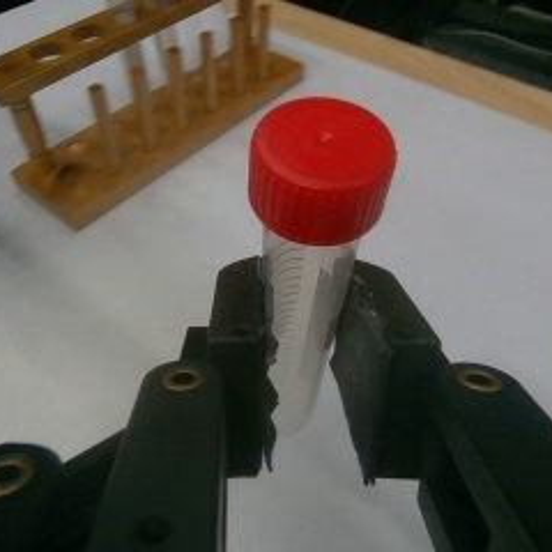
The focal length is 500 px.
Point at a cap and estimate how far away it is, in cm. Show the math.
Position in the image: (323, 148)
Edges: (316, 245), (326, 100)
Apparent size = √((326 − 316)² + (245 − 100)²) = 145 px
Real size ≈ 1.9 cm
Depth = focal length × real size / apparent size = 500 × 1.9 / 145 = 6.6 cm
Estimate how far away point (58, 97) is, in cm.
41.3
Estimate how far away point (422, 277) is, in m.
0.287
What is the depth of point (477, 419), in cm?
6.2
